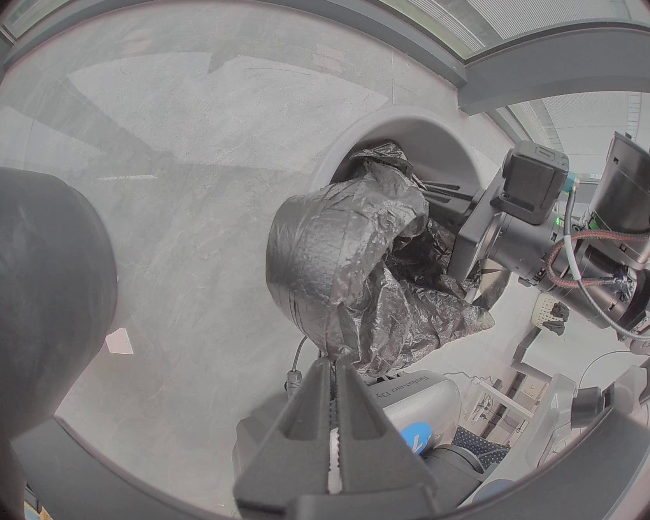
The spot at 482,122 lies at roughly 51.2 centimetres from the camera.
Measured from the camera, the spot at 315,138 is 32.2 centimetres away.
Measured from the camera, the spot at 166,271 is 27.7 centimetres away.
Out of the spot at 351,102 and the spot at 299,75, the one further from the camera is the spot at 351,102.
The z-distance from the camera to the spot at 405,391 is 26.5 centimetres.
